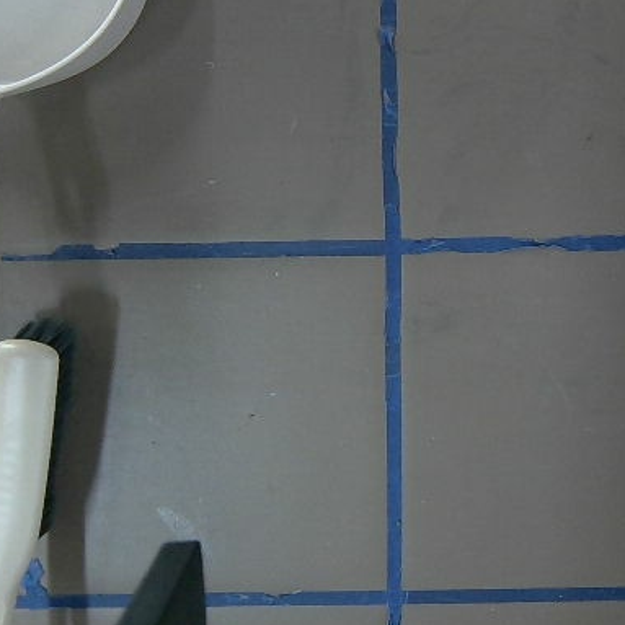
Query: Should you shift left or right to be lined up with the brush at <12, 493>? Use a full sentence.
Result: To center on the brush at <12, 493>, the arm must translate left.
Query: After a 48 cm push forward along its pointing axis, is the end effector still shy of the brush at <12, 493>?
Result: Nope.
